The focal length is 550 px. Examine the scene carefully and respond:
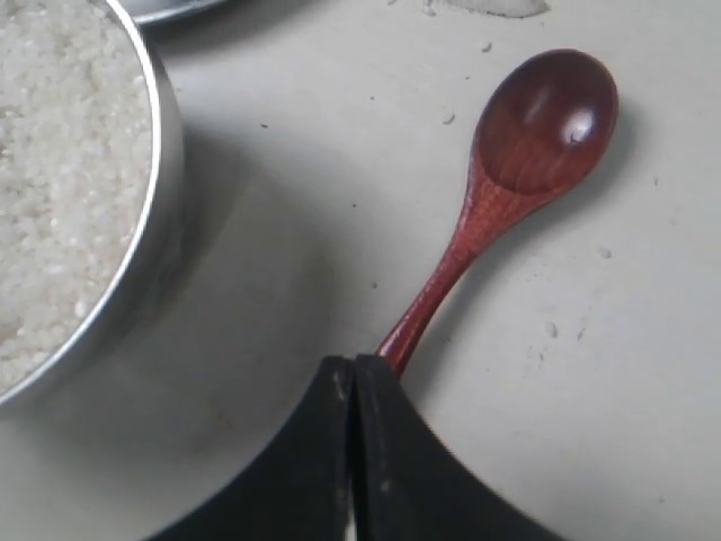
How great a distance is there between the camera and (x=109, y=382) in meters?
0.192

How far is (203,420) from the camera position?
18.5cm

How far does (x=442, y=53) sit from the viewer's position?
20.2cm

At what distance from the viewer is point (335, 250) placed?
19.2 centimetres

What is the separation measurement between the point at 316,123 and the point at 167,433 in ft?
0.389

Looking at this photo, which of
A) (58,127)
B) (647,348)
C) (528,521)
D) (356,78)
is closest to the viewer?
(528,521)

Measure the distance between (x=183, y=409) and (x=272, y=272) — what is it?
0.178 ft

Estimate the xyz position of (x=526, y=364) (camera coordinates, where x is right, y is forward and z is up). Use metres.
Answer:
(0.053, 0.176, -0.037)

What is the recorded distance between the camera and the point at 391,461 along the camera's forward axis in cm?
7.7

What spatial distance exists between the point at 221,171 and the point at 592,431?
15.1 centimetres

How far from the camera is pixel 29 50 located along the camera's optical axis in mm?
160

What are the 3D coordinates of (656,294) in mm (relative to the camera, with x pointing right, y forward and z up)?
(93, 176, -15)

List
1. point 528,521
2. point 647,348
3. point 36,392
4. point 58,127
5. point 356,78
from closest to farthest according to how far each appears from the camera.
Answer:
point 528,521 < point 36,392 < point 58,127 < point 647,348 < point 356,78

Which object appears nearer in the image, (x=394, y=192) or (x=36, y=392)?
(x=36, y=392)

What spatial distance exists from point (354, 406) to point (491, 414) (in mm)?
94

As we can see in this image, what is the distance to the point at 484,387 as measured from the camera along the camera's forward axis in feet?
0.578

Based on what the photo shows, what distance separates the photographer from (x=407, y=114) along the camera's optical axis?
199 millimetres

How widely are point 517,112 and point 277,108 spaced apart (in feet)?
0.281

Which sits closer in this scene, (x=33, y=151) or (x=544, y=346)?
(x=33, y=151)

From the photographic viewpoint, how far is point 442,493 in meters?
0.069

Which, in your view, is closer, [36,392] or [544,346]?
[36,392]

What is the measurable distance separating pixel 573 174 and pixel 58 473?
196 mm

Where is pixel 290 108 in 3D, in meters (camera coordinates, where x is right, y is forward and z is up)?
(-0.026, 0.205, 0.051)
